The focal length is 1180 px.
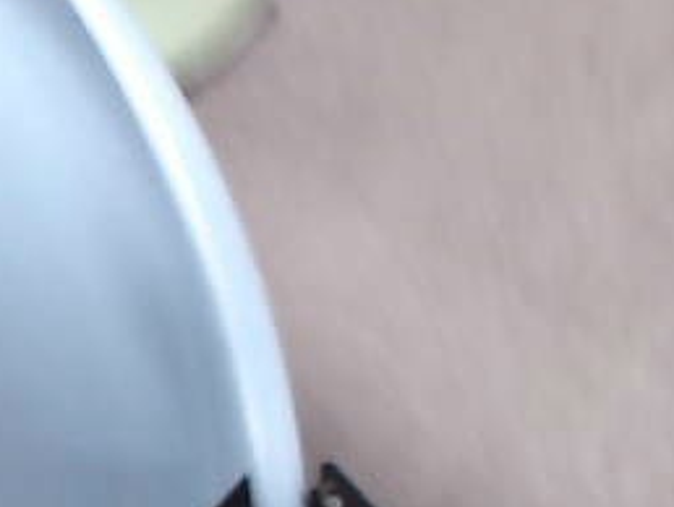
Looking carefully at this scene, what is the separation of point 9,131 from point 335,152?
1.085 ft

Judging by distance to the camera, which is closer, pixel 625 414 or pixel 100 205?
pixel 100 205

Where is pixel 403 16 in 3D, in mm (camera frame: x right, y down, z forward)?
(28, -101, 510)

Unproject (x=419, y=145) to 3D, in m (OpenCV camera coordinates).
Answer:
(0.033, -0.044, 0.479)

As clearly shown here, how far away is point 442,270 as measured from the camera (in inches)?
17.70

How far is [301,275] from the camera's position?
0.454 m

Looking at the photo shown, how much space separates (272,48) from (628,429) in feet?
0.716

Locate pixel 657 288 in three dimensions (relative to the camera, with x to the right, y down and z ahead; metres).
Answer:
(0.117, 0.013, 0.440)

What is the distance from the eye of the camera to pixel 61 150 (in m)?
0.149

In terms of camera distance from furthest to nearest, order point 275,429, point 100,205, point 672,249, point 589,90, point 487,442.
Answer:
point 589,90
point 672,249
point 487,442
point 100,205
point 275,429

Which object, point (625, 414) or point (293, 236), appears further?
point (293, 236)

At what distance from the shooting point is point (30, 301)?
15.5 cm

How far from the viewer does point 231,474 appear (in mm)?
136

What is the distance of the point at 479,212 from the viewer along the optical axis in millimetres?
461

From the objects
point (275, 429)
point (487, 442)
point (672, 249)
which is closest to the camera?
point (275, 429)

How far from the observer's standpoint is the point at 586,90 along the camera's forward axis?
0.483m

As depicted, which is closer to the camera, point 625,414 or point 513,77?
point 625,414

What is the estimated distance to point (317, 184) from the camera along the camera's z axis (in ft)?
1.554

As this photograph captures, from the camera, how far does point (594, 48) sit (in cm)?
49.2

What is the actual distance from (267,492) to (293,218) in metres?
0.352

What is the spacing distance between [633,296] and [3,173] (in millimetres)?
323

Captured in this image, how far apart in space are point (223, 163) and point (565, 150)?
0.449ft

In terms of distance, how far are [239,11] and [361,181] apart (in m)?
0.083
